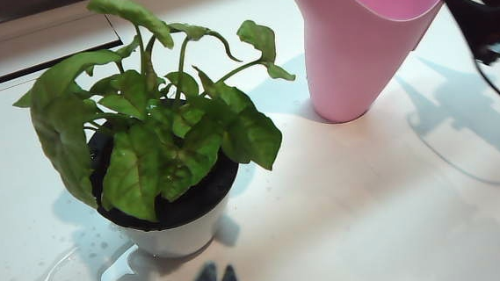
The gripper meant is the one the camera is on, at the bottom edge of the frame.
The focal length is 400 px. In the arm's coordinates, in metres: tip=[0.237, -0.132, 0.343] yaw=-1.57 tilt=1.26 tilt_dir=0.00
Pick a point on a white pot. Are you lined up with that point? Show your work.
White pot: pixel (179, 241)
Spot straight below the gripper: below the image
Gap right in the image ≈ -0.061 m
Gap up in the image ≈ 0.128 m
Image right, in the arm's axes = (cos(yaw), sin(yaw)) = (cos(-1.57), sin(-1.57)) = (0.001, -1.000)
Image up, in the arm's axes = (-sin(yaw), cos(yaw)) = (1.000, 0.001)
Move = gap right × image right + gap up × image up = -0.061 × (0.001, -1.000) + 0.128 × (1.000, 0.001) = (0.128, 0.061) m
New position = tip + move = (0.237, -0.132) + (0.128, 0.061) = (0.365, -0.071) m
Length of the move = √(0.128² + 0.061²) = 0.142 m
Lined up (within 0.02 m)? 0.142 ≥ 0.02, so no
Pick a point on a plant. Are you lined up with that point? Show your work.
Plant: pixel (168, 140)
Spot straight below the gripper: below the image
Gap right in the image ≈ -0.053 m
Gap up in the image ≈ 0.135 m
Image right, in the arm's axes = (cos(yaw), sin(yaw)) = (cos(-1.57), sin(-1.57)) = (0.001, -1.000)
Image up, in the arm's axes = (-sin(yaw), cos(yaw)) = (1.000, 0.001)
Move = gap right × image right + gap up × image up = -0.053 × (0.001, -1.000) + 0.135 × (1.000, 0.001) = (0.135, 0.053) m
New position = tip + move = (0.237, -0.132) + (0.135, 0.053) = (0.372, -0.079) m
Length of the move = √(0.135² + 0.053²) = 0.145 m
Lined up (within 0.02 m)? 0.145 ≥ 0.02, so no
